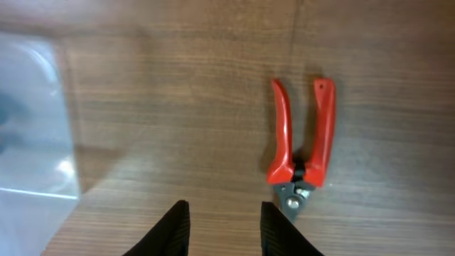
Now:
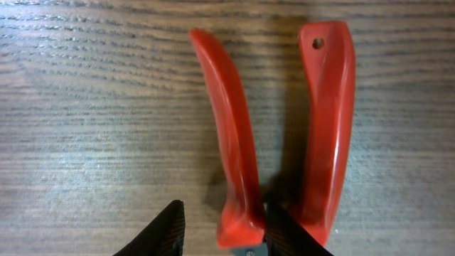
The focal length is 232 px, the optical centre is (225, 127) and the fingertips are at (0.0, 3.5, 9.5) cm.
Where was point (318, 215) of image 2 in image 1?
[319, 164]
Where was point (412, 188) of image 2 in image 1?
[372, 160]
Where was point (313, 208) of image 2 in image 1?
[316, 162]
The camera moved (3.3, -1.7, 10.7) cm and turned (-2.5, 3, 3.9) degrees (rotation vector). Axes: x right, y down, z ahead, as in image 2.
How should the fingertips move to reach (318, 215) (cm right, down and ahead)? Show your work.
Same point in image 1: (319, 164)
Lens distortion: small
With the camera's turn undone = (319, 164) rotated by (2.5, -3, -3.9) degrees = (307, 147)
Shift in y = 147 − 215 = -68 px
Pixels from centre = 147 − 127 = 20 px
Depth = (focal length × move down − pixels from centre × move ahead) ÷ shift = (232 × (-1.7) − 20 × 10.7) ÷ (-68) = (-394.4 − 214) ÷ (-68) = -608.4 ÷ (-68) = 8.9 cm
Right of the camera = (x − centre x) × depth ÷ focal length = (318 − 225) × 8.9 ÷ 232 = 3.6 cm
Down from the camera = (y − centre y) × depth ÷ focal length = (215 − 127) × 8.9 ÷ 232 = 3.4 cm
From the fingertips = (right, down, depth) − fingertips = (3.6, 3.4, 8.9) − (0.0, 3.5, 9.5) = (3.6, -0.1, -0.6) cm
If I closed now, would that point be between the fingertips? maybe
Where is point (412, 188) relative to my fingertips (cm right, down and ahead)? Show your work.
Same point in image 1: (372, 160)
Lens distortion: small
With the camera's turn undone = (372, 160) rotated by (2.5, -3, -3.9) degrees = (356, 140)
Shift in x = 356 − 412 = -56 px
Pixels from centre = 356 − 225 = 131 px
Depth = (focal length × move right − pixels from centre × move ahead) ÷ shift = (232 × 3.3 − 131 × 10.7) ÷ (-56) = (765.6 − 1401.7) ÷ (-56) = -636.1 ÷ (-56) = 11.4 cm
Right of the camera ≈ 9.4 cm
Down from the camera ≈ 3.0 cm
From the fingertips = (right, down, depth) − fingertips = (9.4, 3.0, 11.4) − (0.0, 3.5, 9.5) = (9.4, -0.5, 1.9) cm
If I closed now, would that point be between the fingertips? no
